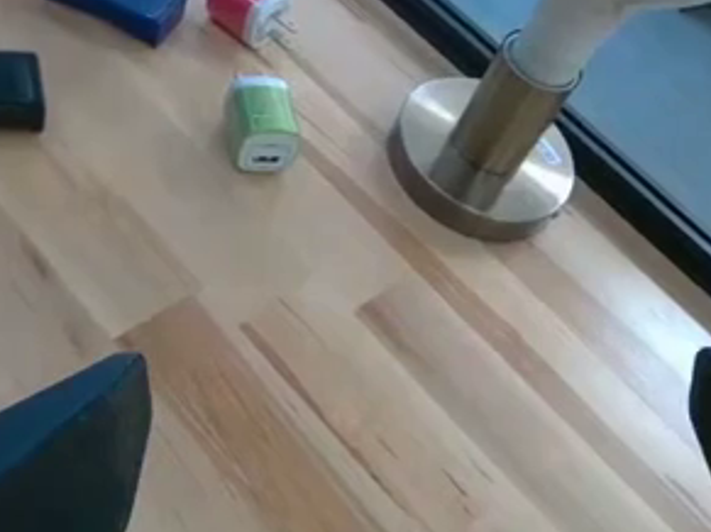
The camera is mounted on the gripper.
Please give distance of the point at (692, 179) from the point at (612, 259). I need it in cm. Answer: About 186.2cm.
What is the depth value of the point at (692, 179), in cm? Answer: About 210.2cm from the camera.
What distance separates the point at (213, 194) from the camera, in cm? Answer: Roughly 35.6cm from the viewpoint.
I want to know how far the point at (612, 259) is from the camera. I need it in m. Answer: 0.421m from the camera.
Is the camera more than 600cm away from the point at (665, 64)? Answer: no
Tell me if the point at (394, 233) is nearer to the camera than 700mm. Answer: yes
